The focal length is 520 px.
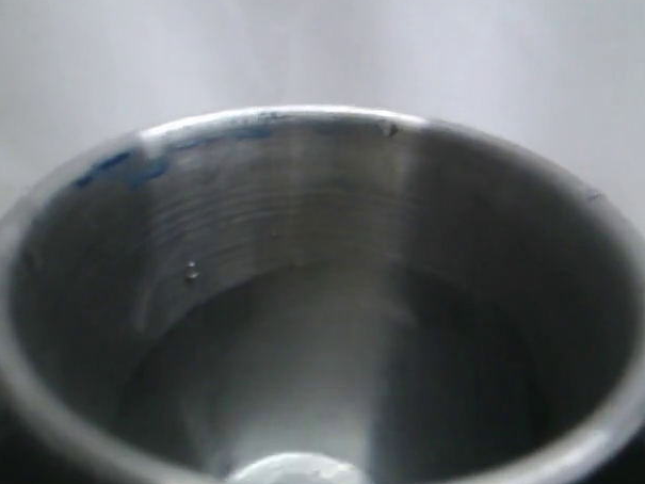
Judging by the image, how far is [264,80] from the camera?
20.1cm

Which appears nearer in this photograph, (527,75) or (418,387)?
(418,387)

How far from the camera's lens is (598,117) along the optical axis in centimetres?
24.8

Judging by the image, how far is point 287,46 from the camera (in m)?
0.197

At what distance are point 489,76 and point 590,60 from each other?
0.049 m

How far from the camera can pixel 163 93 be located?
0.194 metres

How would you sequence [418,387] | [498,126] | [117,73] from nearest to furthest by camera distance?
[418,387] → [117,73] → [498,126]

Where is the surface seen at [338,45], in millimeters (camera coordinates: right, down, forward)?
(6, -77, 202)

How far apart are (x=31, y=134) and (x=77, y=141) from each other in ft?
0.050

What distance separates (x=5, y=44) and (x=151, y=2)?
0.165 ft

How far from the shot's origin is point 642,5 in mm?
227

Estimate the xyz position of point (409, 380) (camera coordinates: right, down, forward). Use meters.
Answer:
(0.023, 0.036, 0.141)

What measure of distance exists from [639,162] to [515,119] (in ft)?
0.261

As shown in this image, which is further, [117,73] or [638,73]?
[638,73]

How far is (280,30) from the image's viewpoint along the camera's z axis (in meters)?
0.194

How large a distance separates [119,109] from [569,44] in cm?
18.9

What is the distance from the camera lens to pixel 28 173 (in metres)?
0.195

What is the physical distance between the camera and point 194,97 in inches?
7.76

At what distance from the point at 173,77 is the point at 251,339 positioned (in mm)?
107

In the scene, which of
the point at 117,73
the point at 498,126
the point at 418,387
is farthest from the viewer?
the point at 498,126

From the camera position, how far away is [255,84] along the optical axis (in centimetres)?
20.1

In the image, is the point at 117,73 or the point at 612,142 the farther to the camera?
the point at 612,142

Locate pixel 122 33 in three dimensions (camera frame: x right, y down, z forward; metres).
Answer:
(-0.070, -0.073, 0.181)
